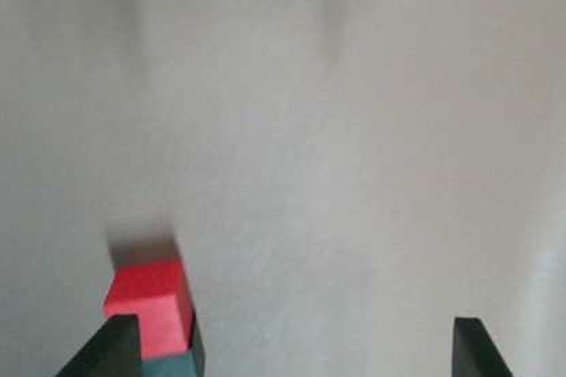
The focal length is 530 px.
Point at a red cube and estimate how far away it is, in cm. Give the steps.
Position in the image: (152, 291)
Opposite edges: (140, 265), (157, 356)
Apparent span = sqrt((157 - 140)^2 + (356 - 265)^2) = 93 px
Actual span: about 4.6 cm
Depth = focal length * actual span / apparent span = 530 * 4.6 / 93 = 26.2 cm
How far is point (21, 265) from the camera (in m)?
0.266
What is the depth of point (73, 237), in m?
0.265
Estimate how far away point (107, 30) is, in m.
0.235
